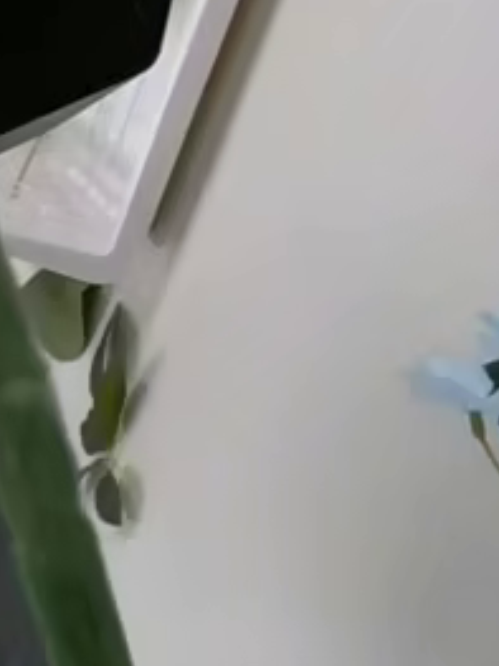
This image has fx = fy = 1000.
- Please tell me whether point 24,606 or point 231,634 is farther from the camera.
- point 24,606
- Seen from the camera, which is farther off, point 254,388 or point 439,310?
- point 254,388
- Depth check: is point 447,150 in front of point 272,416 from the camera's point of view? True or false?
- true
